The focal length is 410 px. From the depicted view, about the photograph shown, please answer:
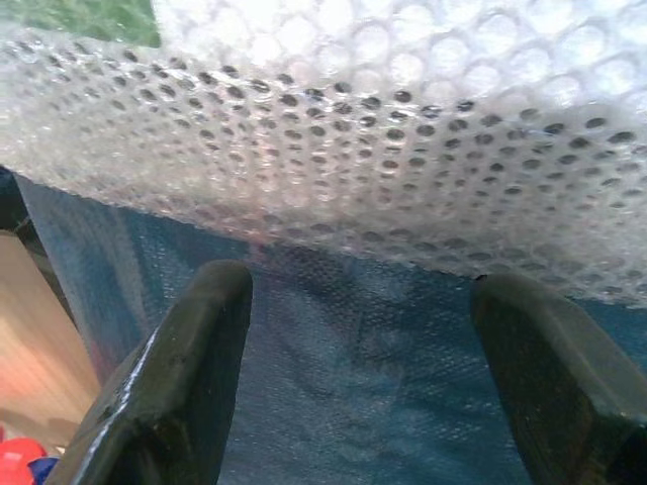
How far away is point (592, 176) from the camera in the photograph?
0.338 feet

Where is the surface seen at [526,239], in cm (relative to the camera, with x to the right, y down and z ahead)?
(6.1, 0.0, 12.4)

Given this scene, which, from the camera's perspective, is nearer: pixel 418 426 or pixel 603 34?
pixel 603 34

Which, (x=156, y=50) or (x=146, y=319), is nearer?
(x=156, y=50)

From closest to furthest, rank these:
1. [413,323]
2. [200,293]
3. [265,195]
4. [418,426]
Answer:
1. [200,293]
2. [265,195]
3. [413,323]
4. [418,426]

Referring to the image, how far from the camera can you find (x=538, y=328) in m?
0.071

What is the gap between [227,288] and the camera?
83mm

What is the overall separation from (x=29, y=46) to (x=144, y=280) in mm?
113

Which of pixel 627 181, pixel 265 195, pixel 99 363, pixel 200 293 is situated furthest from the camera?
pixel 99 363

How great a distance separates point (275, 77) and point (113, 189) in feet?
0.284

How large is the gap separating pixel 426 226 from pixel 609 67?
0.062 meters

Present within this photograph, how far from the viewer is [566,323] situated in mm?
70

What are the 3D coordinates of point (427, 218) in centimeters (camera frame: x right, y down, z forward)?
(3.1, -0.7, 12.7)

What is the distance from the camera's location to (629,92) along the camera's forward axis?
85 millimetres

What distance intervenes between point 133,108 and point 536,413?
12.7 cm

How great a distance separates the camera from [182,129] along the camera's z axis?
0.122 metres

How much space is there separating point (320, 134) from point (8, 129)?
0.117 meters

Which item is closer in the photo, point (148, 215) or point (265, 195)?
point (265, 195)

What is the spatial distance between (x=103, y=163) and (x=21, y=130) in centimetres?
3.1

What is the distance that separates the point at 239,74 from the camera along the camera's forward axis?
0.338 feet

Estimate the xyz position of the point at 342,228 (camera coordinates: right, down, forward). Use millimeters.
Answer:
(5, -4, 136)

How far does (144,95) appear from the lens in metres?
0.117

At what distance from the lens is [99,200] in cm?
16.0
